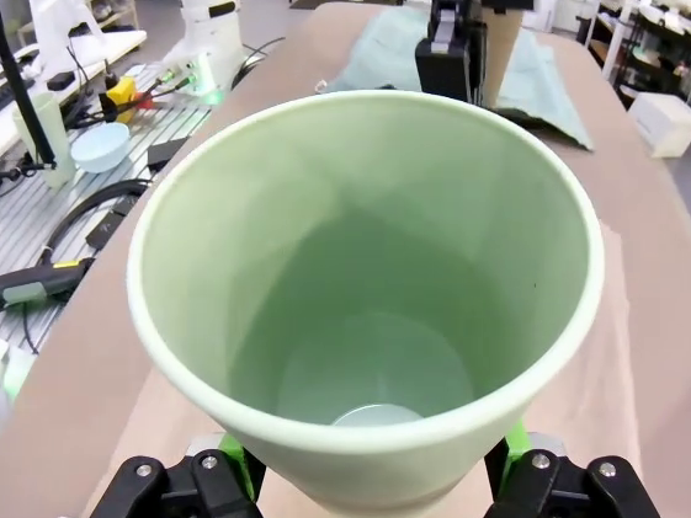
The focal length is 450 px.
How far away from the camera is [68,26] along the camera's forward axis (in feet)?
2.545

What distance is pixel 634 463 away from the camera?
243mm

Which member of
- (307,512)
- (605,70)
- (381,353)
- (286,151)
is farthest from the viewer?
(605,70)

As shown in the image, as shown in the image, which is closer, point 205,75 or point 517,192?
point 517,192

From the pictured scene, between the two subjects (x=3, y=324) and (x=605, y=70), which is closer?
(x=3, y=324)

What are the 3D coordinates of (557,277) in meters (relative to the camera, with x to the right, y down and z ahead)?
(0.045, 0.004, 0.088)

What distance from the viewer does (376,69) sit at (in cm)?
60.0

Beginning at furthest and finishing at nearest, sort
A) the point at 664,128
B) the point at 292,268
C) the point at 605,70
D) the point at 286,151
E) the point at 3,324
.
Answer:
the point at 605,70
the point at 664,128
the point at 3,324
the point at 292,268
the point at 286,151

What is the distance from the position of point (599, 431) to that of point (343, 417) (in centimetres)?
19.4

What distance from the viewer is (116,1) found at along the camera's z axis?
2.676 m

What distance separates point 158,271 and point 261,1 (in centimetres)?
449.5

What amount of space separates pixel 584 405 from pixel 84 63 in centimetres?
119.4

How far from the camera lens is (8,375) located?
428 mm

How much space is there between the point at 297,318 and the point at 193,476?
0.067 metres

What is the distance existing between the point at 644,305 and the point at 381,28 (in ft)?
2.023

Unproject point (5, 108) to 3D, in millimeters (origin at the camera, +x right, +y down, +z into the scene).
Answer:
(-807, -356, 797)

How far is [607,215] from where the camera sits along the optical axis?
420 millimetres

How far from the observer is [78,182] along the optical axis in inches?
27.15

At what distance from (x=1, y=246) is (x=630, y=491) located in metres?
0.822

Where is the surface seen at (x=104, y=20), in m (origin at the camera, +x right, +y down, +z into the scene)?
(-1.757, -1.717, 2.577)

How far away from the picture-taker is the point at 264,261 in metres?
0.128

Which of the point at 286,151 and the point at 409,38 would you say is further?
the point at 409,38

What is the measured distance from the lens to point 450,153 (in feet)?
0.368
